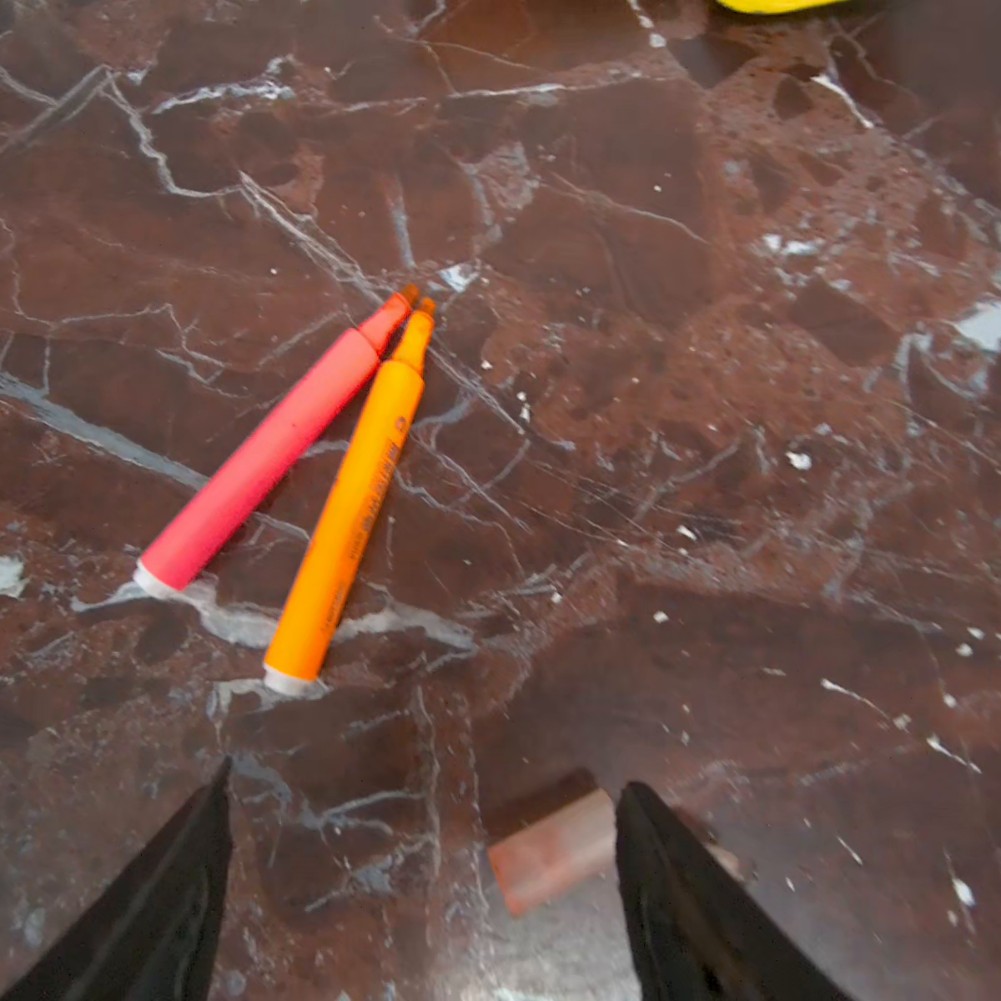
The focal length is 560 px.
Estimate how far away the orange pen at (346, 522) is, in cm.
16.8
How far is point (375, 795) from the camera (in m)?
0.162
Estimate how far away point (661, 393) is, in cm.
18.4
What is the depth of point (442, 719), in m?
0.165
